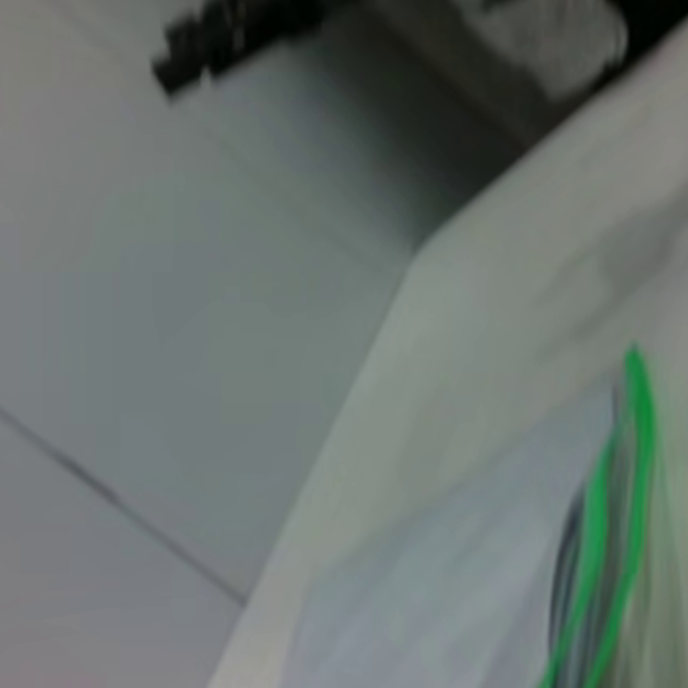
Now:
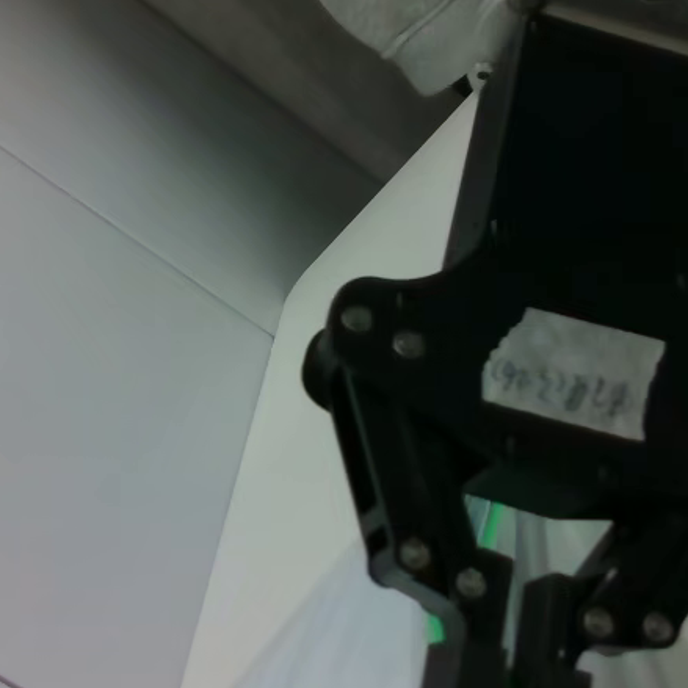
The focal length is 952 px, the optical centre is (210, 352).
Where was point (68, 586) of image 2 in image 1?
[193, 442]
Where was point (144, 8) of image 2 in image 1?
out of view
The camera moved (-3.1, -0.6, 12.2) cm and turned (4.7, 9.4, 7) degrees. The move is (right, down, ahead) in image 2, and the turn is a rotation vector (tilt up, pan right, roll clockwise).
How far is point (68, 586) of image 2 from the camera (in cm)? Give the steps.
Match in image 1: (193, 442)
Lens distortion: small
With the camera's turn undone = (193, 442) rotated by (-4.7, -9.4, -7) degrees = (50, 535)
Shift in y = 535 − 586 = -51 px
Pixels from centre = 535 − 352 = 183 px
Depth = (focal length × move down − pixels from centre × move ahead) ÷ shift = (952 × (-0.6) − 183 × 12.2) ÷ (-51) = (-571.2 − 2232.6) ÷ (-51) = -2803.8 ÷ (-51) = 55.0 cm
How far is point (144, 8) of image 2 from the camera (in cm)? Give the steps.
Match in image 1: out of view, so can't triangulate
Estimated depth ≈ 87.0 cm
